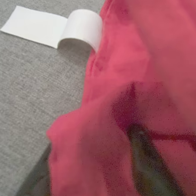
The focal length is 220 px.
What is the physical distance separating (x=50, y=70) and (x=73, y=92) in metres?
0.018

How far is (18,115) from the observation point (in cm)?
9.8

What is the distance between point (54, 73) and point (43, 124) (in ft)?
0.097

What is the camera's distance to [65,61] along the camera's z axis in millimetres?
122

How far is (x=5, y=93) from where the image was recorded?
0.103m

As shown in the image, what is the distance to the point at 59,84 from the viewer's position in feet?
0.369

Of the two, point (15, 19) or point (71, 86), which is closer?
point (71, 86)

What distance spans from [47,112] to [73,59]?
3.7 centimetres

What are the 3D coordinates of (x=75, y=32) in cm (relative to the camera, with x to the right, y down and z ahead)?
(-1.3, -3.6, 12.6)

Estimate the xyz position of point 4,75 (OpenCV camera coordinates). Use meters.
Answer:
(-0.046, -0.011, 0.109)

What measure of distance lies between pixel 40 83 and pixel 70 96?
0.016 metres

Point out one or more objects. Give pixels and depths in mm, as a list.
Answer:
- label (46,27): 136 mm

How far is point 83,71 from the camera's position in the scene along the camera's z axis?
120 millimetres

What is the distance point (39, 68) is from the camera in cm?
11.6

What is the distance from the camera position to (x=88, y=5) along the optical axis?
0.524 feet

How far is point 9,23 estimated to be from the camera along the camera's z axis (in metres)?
0.132
